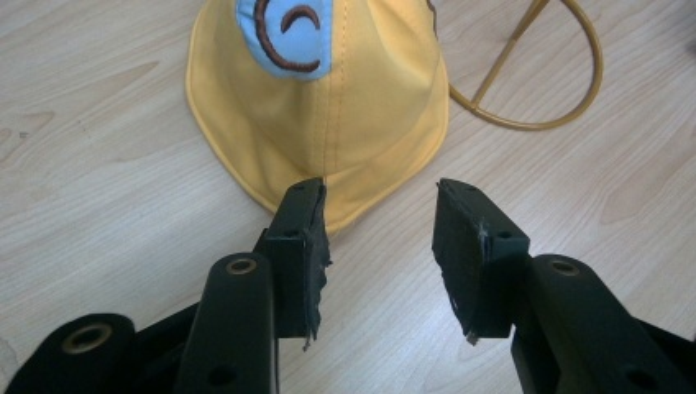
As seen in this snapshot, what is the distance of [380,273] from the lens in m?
0.23

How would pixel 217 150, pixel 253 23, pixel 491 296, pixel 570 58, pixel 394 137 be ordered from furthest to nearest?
pixel 570 58
pixel 217 150
pixel 394 137
pixel 253 23
pixel 491 296

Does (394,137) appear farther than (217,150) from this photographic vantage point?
No

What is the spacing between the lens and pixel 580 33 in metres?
0.31

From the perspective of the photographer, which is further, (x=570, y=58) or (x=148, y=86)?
(x=570, y=58)

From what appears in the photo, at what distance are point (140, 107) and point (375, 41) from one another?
171mm

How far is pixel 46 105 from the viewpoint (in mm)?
227

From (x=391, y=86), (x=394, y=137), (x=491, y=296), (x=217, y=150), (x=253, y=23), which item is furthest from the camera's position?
(x=217, y=150)

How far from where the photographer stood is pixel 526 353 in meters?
0.07

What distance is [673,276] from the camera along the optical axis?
0.26 metres

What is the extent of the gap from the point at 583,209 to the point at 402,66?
18.6cm

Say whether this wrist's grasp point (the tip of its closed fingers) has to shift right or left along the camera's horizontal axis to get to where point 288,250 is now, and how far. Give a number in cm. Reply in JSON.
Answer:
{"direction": "left", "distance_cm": 2.3}

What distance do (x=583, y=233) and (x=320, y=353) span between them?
202mm

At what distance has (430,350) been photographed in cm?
21.8

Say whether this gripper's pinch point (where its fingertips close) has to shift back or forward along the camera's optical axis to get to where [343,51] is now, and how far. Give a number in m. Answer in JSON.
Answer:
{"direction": "forward", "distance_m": 0.031}

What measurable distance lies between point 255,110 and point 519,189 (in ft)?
0.62

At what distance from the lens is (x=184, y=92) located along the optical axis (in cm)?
24.2

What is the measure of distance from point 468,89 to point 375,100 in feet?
0.46

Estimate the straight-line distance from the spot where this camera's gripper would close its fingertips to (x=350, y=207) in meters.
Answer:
0.10

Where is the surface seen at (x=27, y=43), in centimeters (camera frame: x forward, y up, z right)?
(23.7, 10.3, -21.4)

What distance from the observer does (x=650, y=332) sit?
60mm

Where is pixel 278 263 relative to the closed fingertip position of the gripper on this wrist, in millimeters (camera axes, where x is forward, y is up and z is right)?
(-36, -7, -25)

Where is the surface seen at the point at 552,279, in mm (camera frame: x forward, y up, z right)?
(66, -15, 38)

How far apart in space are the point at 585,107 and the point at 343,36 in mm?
235

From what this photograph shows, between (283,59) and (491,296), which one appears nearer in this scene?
(491,296)

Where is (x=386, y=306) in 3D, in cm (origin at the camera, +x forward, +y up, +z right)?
(22.2, -6.8, 2.4)

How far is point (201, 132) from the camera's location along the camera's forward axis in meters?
0.24
